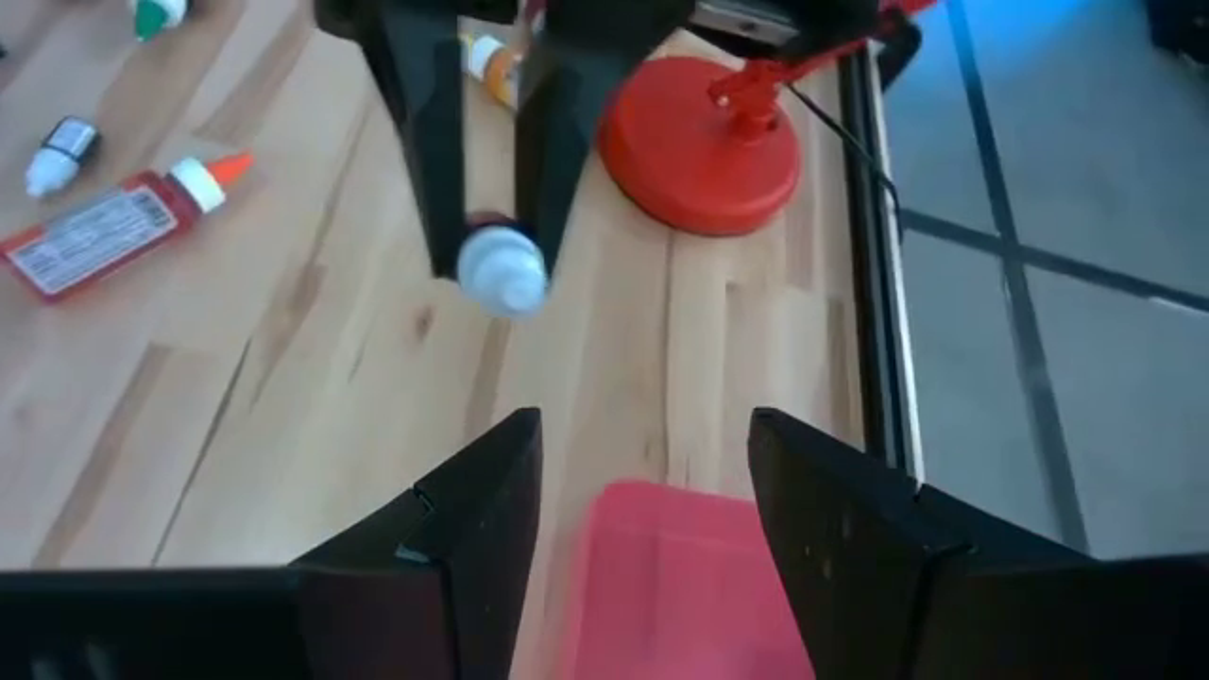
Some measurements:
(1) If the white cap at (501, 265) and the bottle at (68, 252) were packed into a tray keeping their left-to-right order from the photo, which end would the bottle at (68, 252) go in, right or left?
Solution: Left
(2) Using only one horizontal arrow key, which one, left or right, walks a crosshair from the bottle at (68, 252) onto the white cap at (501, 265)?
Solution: Right
